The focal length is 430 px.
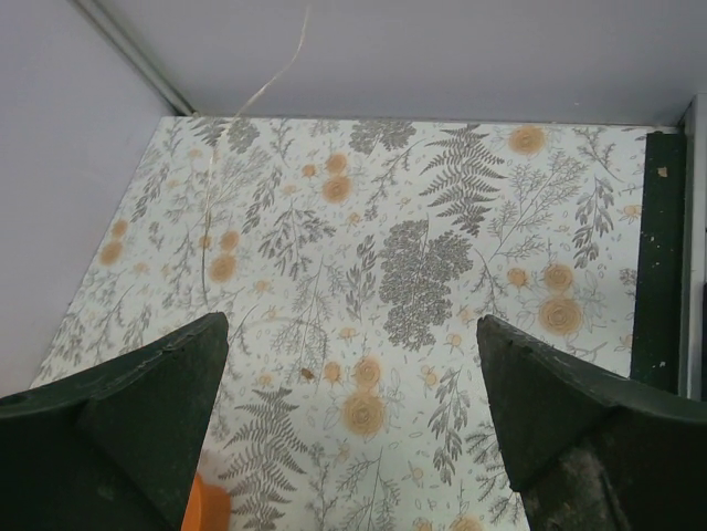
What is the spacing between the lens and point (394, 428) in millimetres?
428

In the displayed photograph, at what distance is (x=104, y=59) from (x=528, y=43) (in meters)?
0.574

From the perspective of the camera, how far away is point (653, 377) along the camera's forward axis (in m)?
0.390

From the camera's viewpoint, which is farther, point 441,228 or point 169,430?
point 441,228

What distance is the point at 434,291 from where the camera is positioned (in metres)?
0.470

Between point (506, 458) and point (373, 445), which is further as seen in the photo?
point (373, 445)

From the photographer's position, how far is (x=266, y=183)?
0.600 meters

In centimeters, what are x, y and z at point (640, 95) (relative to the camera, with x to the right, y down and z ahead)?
(32.7, -19.9, 48.8)

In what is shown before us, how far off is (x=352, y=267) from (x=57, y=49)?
1.573ft

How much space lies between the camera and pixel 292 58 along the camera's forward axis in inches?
22.84

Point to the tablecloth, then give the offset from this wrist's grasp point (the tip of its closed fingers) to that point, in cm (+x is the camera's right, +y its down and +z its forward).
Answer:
(420, 277), offset (7.5, -1.1, 33.3)

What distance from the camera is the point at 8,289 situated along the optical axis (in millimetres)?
542

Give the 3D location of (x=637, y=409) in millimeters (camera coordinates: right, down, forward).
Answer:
(46, 23, 69)

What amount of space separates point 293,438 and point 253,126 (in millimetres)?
449

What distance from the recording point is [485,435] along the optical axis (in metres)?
0.403

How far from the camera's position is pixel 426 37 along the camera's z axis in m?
0.493

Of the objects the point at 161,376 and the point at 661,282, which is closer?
the point at 161,376

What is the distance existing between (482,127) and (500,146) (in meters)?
0.037
